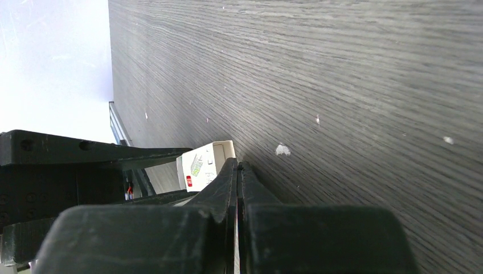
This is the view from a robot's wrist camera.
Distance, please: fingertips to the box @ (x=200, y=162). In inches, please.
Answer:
1.3 inches
